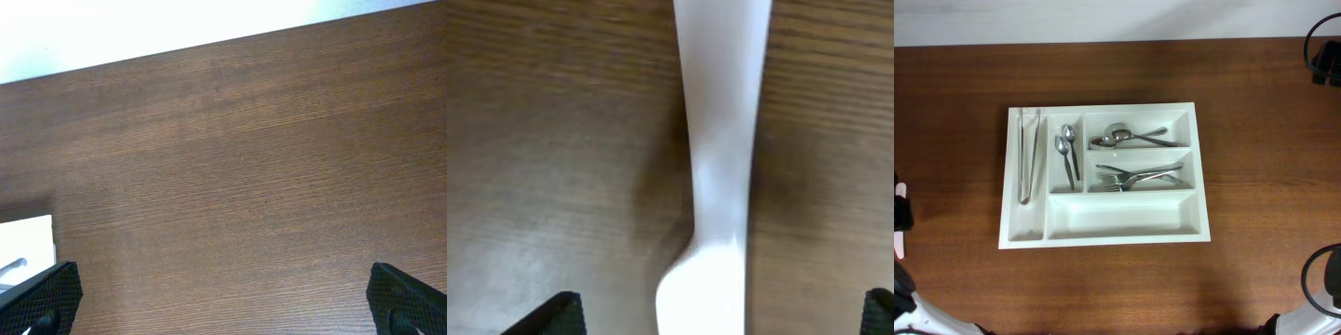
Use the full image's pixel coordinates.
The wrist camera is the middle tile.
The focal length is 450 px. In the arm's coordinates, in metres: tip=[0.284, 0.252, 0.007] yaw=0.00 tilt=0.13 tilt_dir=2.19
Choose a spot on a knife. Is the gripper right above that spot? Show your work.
Knife: pixel (723, 114)
Where the gripper would land: (727, 275)
Offset right in the image ≈ -0.001 m
Offset up in the image ≈ 0.040 m
Image right, in the arm's axes = (cos(yaw), sin(yaw)) = (cos(0.00), sin(0.00)) = (1.000, 0.000)
Image up, in the arm's axes = (-sin(yaw), cos(yaw)) = (0.000, 1.000)
Move = offset right · image right + offset up · image up = -0.001 · (1.000, 0.000) + 0.040 · (0.000, 1.000) = (-0.001, 0.040) m
Goal = tip + move = (0.284, 0.252) + (-0.001, 0.040) = (0.283, 0.292) m
Distance to move = √((-0.001)² + 0.040²) = 0.040 m
Lined up (within 0.02 m)? 0.040 ≥ 0.02, so no
